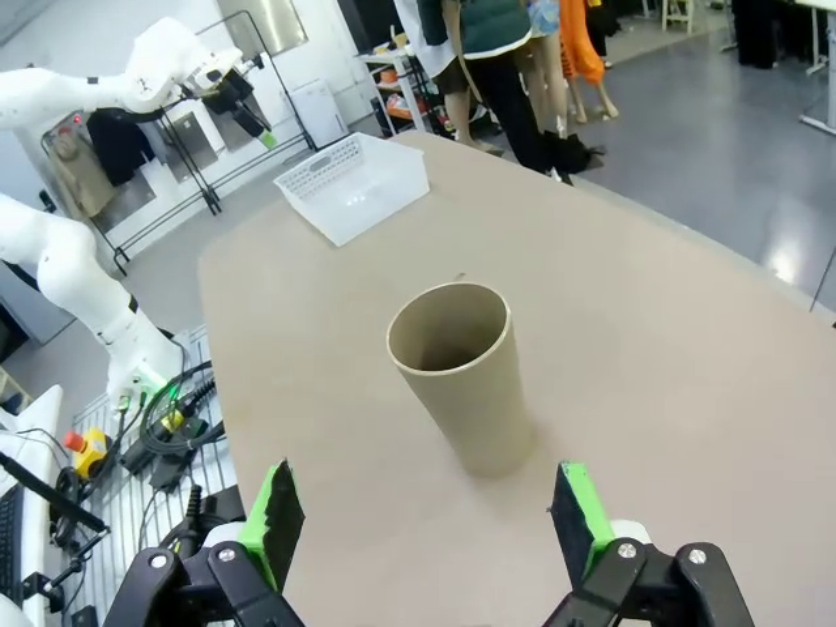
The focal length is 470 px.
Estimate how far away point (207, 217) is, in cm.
356.6
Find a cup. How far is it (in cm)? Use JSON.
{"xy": [457, 372], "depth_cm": 28.6}
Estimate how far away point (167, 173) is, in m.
3.404
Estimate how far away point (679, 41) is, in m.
3.612
